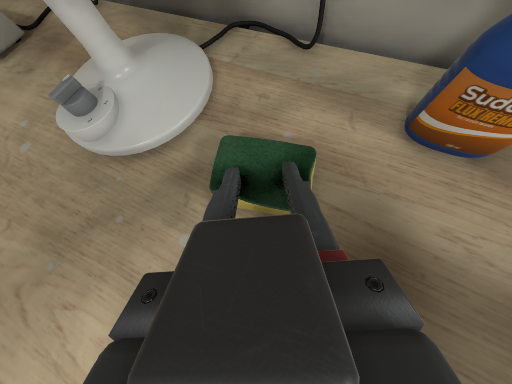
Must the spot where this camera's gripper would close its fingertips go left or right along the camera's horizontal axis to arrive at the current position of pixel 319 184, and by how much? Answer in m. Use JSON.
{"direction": "right", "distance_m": 0.060}

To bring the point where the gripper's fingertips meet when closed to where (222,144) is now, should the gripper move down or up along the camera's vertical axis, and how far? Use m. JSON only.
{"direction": "up", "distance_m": 0.030}

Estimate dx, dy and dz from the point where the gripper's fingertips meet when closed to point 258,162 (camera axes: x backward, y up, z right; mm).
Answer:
(-4, 10, -2)

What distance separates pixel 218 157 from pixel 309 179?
0.283 feet

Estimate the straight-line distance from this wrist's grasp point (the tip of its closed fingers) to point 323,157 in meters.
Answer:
0.079

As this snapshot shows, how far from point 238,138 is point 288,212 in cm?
8.6

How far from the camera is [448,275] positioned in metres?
0.154

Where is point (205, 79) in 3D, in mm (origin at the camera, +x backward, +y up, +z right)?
(-240, 143, -64)

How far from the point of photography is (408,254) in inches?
6.37

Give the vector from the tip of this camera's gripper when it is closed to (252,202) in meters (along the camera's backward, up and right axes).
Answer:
(0.005, -0.026, -0.008)

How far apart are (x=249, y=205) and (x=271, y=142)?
0.063 m

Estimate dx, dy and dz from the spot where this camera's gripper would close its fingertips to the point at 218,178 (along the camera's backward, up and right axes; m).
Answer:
(-0.005, -0.004, -0.039)

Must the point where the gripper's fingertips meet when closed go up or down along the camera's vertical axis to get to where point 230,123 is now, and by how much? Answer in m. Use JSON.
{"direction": "up", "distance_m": 0.067}

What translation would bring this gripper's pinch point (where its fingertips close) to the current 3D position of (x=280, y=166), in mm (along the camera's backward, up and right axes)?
(-2, 6, 18)

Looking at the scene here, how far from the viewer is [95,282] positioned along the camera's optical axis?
180 millimetres

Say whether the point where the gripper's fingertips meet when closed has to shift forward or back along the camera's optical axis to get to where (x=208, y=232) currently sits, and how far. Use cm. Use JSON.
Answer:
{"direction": "back", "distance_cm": 12.0}

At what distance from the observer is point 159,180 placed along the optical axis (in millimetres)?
212

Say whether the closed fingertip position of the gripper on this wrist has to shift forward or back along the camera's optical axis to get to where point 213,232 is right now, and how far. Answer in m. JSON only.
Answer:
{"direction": "back", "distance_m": 0.120}

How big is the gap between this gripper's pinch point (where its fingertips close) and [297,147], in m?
0.041

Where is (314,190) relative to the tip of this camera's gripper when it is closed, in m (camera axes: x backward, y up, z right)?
(-0.022, -0.015, 0.055)
